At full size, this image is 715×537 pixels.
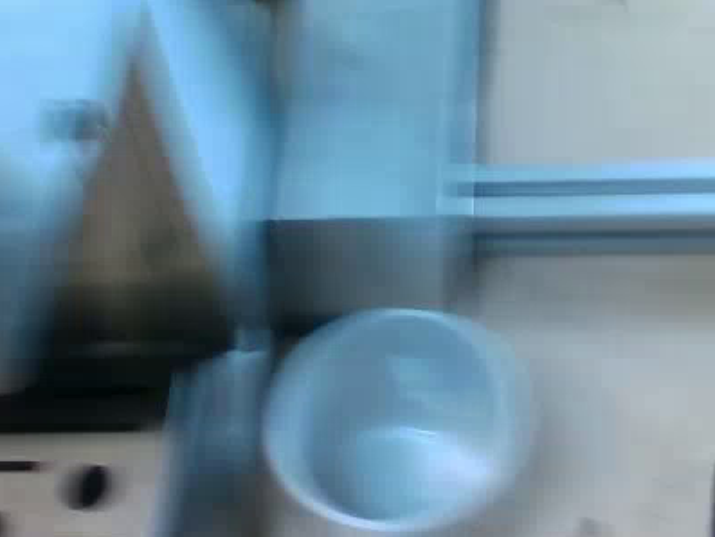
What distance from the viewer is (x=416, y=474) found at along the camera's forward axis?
40.9cm

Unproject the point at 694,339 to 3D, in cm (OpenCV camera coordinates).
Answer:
(14.2, 3.0, 47.5)

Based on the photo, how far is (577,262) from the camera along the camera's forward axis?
50.2 cm

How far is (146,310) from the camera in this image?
1.348 feet

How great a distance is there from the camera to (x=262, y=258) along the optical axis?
43.8 centimetres

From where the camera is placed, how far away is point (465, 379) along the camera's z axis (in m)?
0.384

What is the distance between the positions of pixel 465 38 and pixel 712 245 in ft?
0.462

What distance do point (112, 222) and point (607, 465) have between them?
221mm

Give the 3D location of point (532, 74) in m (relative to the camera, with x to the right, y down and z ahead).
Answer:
(0.089, -0.098, 0.574)

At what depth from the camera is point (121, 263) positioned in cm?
38.7

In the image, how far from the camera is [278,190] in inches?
17.22

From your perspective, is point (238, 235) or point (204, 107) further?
point (238, 235)

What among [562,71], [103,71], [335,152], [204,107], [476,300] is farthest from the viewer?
[562,71]

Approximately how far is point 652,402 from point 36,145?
0.299m

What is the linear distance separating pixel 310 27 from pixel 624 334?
0.626ft

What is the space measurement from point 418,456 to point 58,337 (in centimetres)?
14.9

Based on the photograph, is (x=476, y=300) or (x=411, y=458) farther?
(x=476, y=300)

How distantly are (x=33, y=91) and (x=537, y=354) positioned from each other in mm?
287

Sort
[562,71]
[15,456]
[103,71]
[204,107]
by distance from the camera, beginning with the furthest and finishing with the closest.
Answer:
[562,71]
[15,456]
[204,107]
[103,71]

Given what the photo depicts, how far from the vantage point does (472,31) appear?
52.8 cm

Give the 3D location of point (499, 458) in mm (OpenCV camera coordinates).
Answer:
(45, 61, 351)

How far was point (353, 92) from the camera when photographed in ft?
1.528

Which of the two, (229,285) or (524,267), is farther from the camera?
(524,267)
